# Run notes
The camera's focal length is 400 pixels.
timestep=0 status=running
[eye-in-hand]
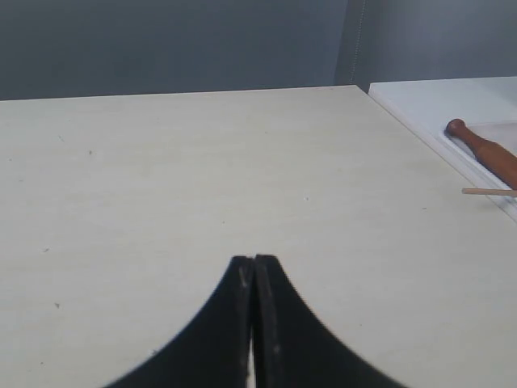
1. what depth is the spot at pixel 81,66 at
Approximately 81.5 cm.
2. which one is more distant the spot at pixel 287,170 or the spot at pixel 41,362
Probably the spot at pixel 287,170.
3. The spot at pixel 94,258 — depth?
Roughly 34.9 cm from the viewpoint.
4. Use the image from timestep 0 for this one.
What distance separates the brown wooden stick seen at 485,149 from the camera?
Roughly 48.0 cm.
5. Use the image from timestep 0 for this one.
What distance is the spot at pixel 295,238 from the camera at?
37.9 cm.
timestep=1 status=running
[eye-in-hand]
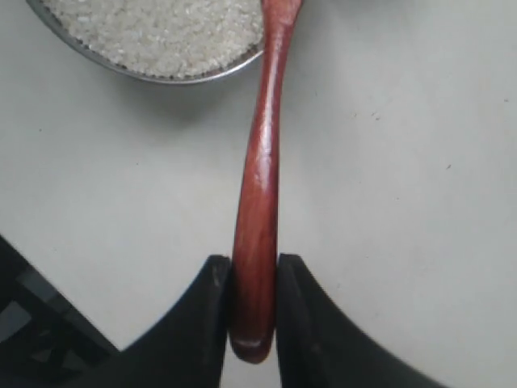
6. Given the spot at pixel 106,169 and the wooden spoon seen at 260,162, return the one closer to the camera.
It looks like the wooden spoon seen at 260,162 is nearer.
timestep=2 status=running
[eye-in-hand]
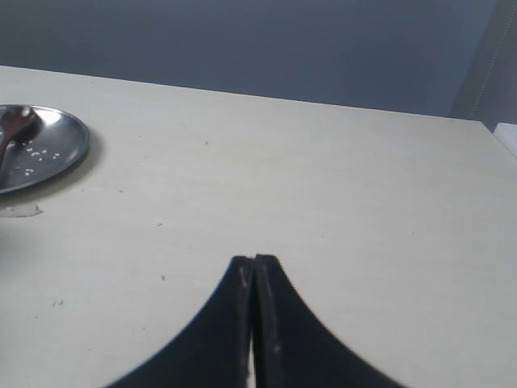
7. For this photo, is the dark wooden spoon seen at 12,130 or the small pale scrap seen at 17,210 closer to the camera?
The small pale scrap is closer to the camera.
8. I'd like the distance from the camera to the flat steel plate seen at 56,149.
Depth: 46.8 cm.
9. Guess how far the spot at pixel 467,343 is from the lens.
I'd estimate 30.8 cm.
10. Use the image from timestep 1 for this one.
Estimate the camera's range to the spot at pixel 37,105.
The spot at pixel 37,105 sits about 23.1 cm away.
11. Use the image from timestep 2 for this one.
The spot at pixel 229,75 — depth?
88.8 cm from the camera.
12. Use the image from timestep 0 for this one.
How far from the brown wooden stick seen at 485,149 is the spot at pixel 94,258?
Somewhere around 44.6 cm.
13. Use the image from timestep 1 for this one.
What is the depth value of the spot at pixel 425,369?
36.8 cm.
